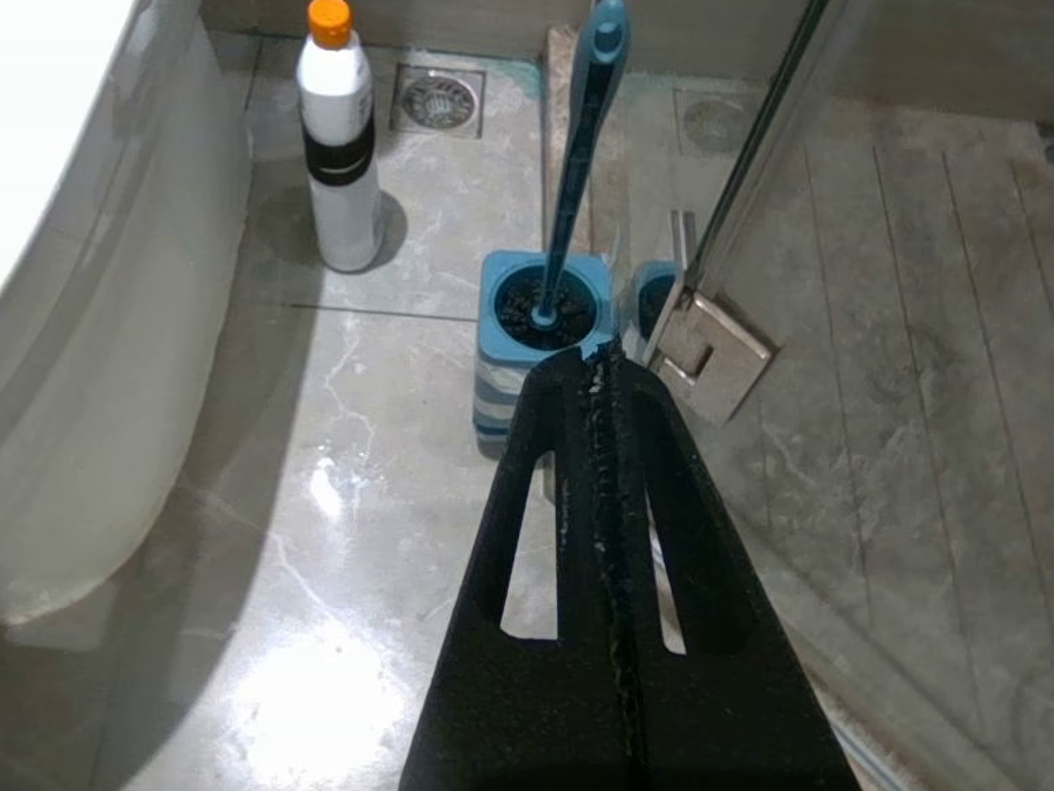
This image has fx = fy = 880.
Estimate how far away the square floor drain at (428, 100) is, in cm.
95.1
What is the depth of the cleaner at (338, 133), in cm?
70.9
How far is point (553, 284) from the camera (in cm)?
61.7
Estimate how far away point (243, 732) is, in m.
0.66
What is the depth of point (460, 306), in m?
0.84
